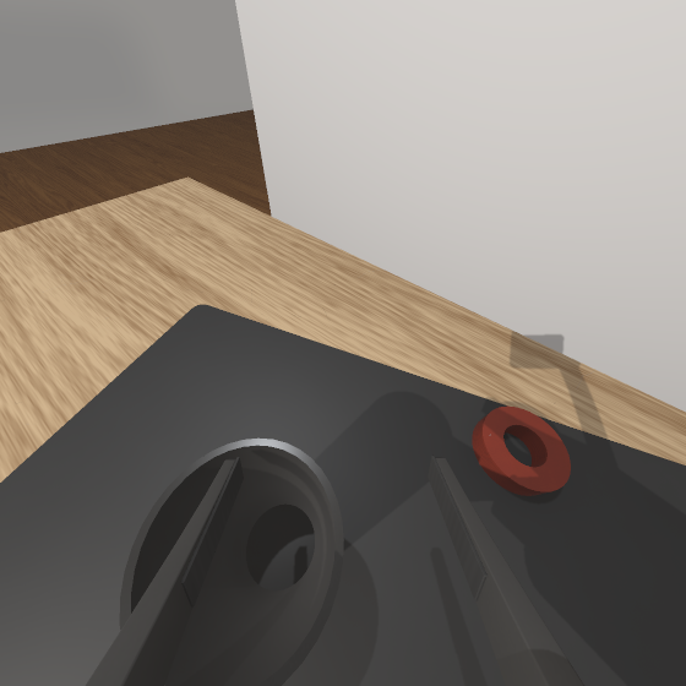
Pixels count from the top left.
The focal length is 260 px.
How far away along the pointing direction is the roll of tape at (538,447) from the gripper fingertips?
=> Projected onto the approach axis, the distance from the fingertips to the roll of tape comes to 7.6 cm.
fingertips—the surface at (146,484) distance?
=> From the fingertips, the distance to the surface at (146,484) comes to 17.1 cm.
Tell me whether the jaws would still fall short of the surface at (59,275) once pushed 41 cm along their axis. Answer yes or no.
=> No
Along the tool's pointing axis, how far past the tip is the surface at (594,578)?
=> Projected onto the approach axis, the distance from the fingertips to the surface at (594,578) comes to 1.3 cm.
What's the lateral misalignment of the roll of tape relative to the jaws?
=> The lateral offset of the roll of tape from the gripper fingertips is 16.2 cm to the right.
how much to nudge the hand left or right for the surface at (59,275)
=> The sideways correction needed to align the end effector with the surface at (59,275) is 35.0 cm to the left.
